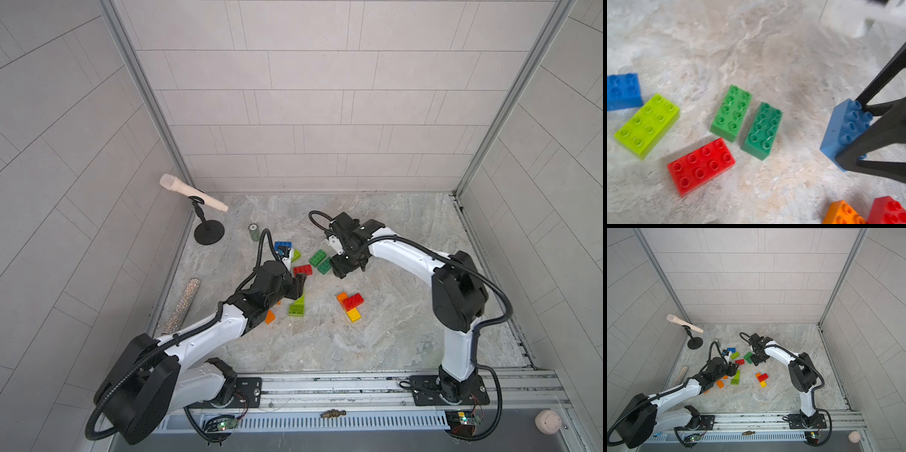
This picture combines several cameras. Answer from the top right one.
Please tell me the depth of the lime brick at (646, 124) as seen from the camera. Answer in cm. 19.5 cm
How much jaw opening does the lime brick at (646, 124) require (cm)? 3.4 cm
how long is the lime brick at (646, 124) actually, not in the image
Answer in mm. 61 mm
